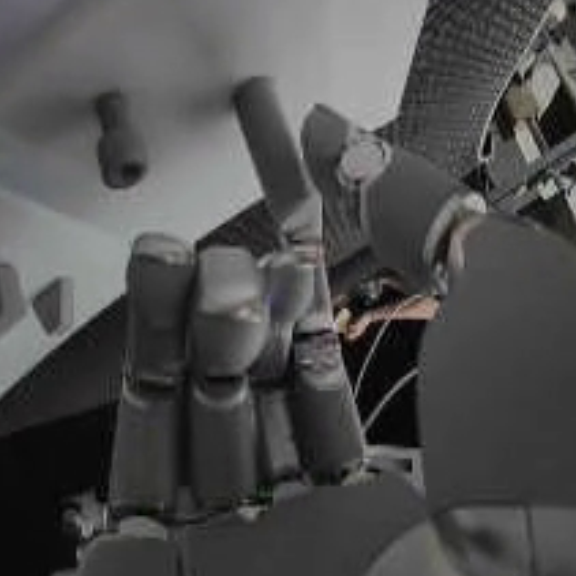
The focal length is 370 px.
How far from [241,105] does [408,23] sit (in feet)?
0.276

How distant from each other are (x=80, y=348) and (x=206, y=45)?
0.825 ft

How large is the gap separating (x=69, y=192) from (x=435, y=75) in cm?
20.9

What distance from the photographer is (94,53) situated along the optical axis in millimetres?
81

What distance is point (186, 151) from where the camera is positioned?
14.1cm

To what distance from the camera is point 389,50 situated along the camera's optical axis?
5.99 inches

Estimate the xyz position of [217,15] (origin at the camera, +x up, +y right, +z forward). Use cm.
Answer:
(6.0, -2.2, 9.2)

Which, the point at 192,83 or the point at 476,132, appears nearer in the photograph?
the point at 192,83

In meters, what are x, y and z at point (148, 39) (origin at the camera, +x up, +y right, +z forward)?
(0.051, -0.039, 0.087)

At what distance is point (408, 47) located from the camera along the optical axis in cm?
15.8

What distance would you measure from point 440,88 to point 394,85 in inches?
2.54

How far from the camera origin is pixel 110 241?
170 millimetres

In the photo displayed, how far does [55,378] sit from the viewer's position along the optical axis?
0.309 meters

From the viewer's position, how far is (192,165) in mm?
154

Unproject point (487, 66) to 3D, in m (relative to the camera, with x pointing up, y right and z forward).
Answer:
(0.135, 0.144, 0.224)

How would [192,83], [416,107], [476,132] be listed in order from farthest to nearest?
[476,132], [416,107], [192,83]

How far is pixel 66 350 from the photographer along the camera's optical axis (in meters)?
0.266

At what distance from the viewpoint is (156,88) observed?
0.103 meters

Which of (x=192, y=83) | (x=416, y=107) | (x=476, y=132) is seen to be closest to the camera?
(x=192, y=83)

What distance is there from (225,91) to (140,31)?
4.2cm

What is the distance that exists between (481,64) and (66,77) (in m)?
0.255
